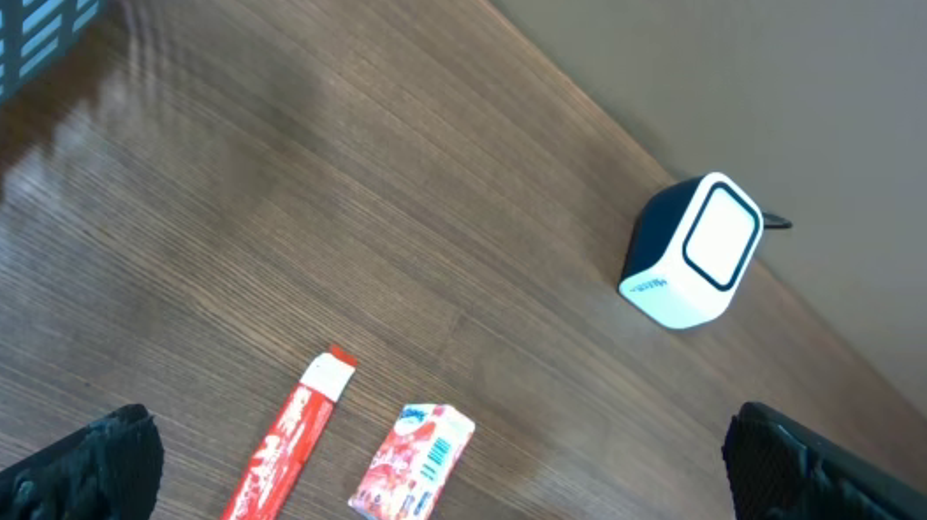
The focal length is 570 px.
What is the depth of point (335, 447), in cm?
35.4
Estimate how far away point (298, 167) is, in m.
0.391
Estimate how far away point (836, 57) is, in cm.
45.4
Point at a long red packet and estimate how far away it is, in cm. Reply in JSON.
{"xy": [287, 445], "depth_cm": 33.2}
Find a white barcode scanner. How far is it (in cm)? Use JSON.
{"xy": [697, 232], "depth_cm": 49.1}
